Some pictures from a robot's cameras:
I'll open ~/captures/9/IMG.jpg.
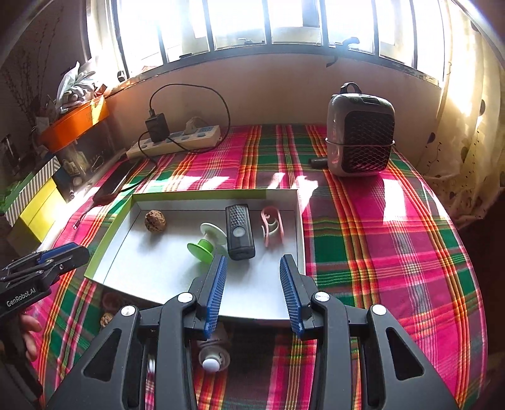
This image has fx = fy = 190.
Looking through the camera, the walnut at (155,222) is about 22.6 centimeters away.
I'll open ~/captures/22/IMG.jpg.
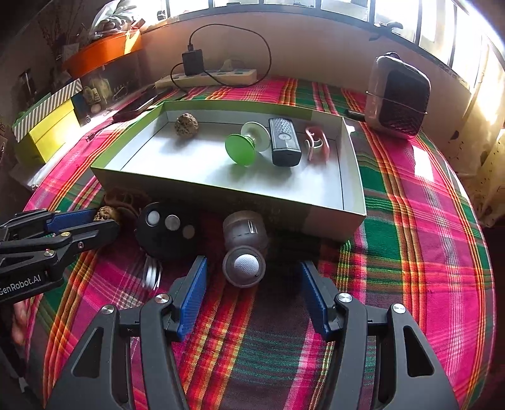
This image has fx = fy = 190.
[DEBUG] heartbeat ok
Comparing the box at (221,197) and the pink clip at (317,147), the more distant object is the pink clip.
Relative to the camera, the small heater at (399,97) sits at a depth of 18.5 centimeters.
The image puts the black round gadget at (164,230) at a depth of 11.9 centimeters.
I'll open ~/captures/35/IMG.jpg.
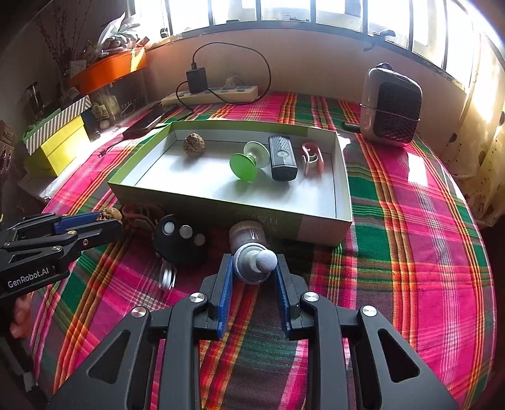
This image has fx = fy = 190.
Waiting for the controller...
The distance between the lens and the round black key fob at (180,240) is 14.3 centimeters.
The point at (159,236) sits 13.9 centimeters from the camera.
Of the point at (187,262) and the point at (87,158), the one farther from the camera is the point at (87,158).
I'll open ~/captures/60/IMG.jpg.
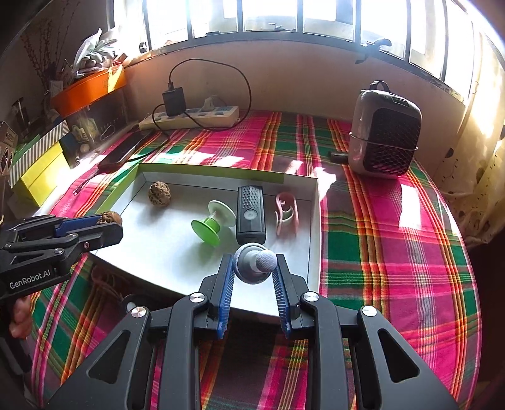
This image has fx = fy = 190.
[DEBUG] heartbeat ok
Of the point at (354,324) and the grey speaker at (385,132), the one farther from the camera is the grey speaker at (385,132).
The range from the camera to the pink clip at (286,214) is 19.8 centimeters.
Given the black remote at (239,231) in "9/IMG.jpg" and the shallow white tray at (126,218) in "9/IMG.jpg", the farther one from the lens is the shallow white tray.
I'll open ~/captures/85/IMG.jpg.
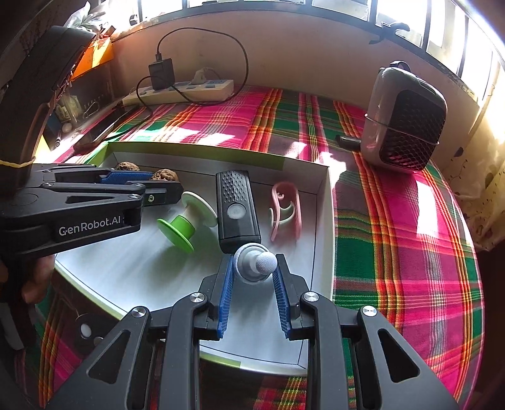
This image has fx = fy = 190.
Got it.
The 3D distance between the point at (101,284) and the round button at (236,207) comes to 12.8 centimeters.
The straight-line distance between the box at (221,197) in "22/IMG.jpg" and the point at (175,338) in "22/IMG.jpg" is 8.8 centimeters.
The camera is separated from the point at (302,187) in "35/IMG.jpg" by 19.9 centimeters.
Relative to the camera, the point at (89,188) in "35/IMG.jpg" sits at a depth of 23.2 centimeters.
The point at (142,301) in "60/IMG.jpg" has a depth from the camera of 12.6 centimeters.
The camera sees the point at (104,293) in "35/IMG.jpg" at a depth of 12.8 centimeters.
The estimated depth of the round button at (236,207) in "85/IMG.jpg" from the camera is 13.4 centimeters.
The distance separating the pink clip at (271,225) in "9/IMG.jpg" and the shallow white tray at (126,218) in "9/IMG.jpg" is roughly 20.9 centimeters.
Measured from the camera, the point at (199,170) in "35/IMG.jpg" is 22.7 centimeters away.
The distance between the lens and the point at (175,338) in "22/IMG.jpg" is 6.1 centimeters.
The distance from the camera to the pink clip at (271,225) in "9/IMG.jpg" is 21.5 centimeters.
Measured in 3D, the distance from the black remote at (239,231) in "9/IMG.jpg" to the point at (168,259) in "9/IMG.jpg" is 9.3 centimeters.
